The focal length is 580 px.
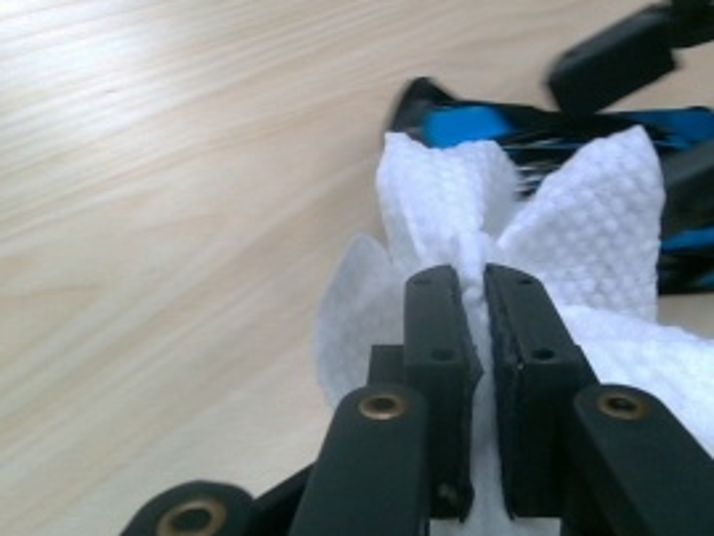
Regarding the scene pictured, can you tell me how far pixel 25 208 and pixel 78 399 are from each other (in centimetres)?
6.6

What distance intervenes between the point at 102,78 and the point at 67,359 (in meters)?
0.115

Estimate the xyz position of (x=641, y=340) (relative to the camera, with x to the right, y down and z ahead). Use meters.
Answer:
(0.046, 0.012, 0.088)

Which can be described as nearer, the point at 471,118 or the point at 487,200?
the point at 487,200

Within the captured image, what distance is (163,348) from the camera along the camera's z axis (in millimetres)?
151

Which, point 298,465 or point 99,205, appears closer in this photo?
point 298,465

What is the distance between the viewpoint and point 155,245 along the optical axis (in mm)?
171

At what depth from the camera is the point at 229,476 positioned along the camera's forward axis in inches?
5.23

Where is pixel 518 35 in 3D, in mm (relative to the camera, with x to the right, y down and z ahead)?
(75, -107, 261)

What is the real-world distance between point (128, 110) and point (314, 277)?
0.311 ft

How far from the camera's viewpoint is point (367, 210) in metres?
0.186

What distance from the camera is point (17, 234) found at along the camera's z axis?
17.0cm

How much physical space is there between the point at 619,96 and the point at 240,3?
166 millimetres

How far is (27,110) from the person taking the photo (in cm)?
20.2

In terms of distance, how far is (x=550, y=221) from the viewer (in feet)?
0.334

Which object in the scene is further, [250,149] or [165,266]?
[250,149]

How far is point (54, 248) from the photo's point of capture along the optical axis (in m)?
0.168

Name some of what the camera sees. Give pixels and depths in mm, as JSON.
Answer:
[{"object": "crumpled white wipe", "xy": [582, 226], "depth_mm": 103}]
